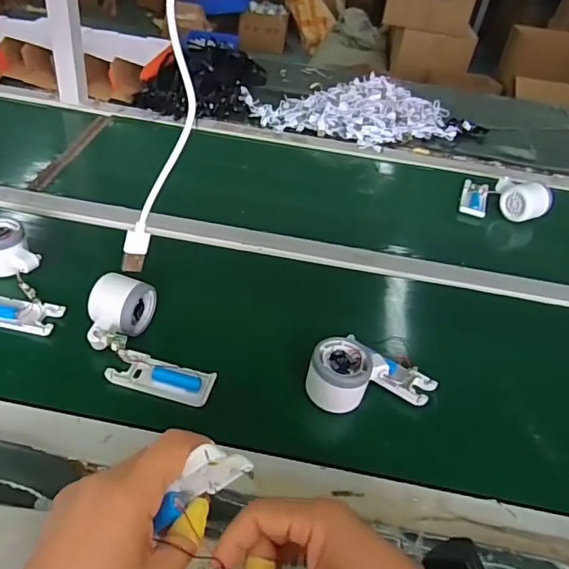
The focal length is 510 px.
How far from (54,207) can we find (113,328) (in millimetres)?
277

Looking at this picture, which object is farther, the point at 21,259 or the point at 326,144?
the point at 326,144

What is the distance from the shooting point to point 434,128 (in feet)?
3.496

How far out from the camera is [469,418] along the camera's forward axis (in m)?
0.591

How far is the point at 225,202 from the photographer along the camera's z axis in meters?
0.824

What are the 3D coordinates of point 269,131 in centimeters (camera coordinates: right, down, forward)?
(-3.0, -29.2, 97.3)

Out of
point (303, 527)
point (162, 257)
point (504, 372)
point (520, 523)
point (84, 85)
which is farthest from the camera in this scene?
point (84, 85)

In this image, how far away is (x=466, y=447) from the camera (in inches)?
23.32

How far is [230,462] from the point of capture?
303mm

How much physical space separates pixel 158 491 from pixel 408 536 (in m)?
0.252

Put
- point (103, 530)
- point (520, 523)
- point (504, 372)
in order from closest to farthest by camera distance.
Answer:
point (103, 530) → point (520, 523) → point (504, 372)

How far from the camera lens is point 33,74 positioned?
1.031 m

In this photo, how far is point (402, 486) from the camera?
18.15 inches

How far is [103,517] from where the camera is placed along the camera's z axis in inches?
9.86

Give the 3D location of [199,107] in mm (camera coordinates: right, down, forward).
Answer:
(-169, -350, 999)

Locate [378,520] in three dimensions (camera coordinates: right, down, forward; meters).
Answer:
(0.078, 0.199, 0.439)

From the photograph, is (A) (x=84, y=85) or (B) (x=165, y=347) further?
(A) (x=84, y=85)

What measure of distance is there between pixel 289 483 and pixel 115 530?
22.7 centimetres

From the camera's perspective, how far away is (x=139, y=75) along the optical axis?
1.014 m

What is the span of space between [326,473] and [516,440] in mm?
219

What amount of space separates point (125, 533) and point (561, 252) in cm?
142.1

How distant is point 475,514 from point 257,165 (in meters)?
0.613

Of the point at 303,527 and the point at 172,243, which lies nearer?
the point at 303,527
